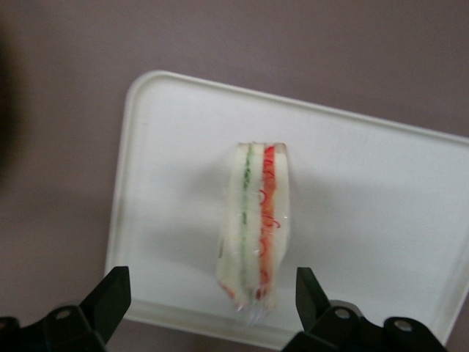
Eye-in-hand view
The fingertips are 13.2 centimetres off the table.
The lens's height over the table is 28.0 centimetres.
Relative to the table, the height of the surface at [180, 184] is 0.0 centimetres.
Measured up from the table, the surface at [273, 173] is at 1.6 centimetres.
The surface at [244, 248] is 4.3 centimetres above the table.
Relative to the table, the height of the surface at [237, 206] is 2.7 centimetres.
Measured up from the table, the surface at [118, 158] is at 0.0 centimetres.
